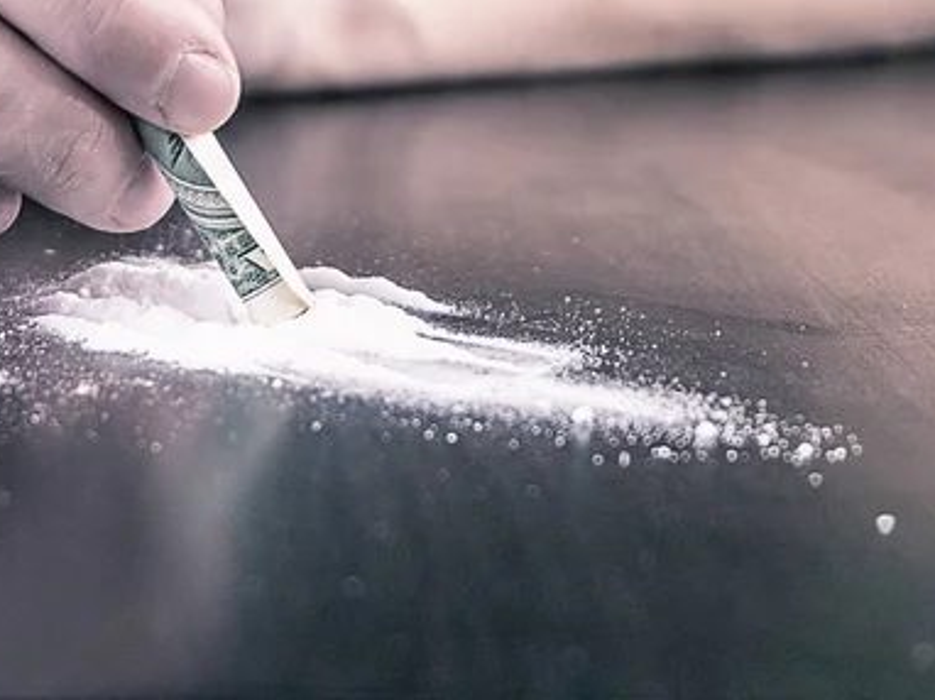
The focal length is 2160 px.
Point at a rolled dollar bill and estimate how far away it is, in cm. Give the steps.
Position in the image: (228, 223)
Edge pixels: (143, 121), (294, 316)
Apparent span = √((294 - 143)² + (316 - 121)²) = 247 px
Physical span ≈ 3.2 cm
Distance = focal length · physical span / apparent span = 2160 · 3.2 / 247 = 28.0 cm
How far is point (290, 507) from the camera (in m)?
0.230
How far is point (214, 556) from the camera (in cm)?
22.1
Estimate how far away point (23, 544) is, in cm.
22.3
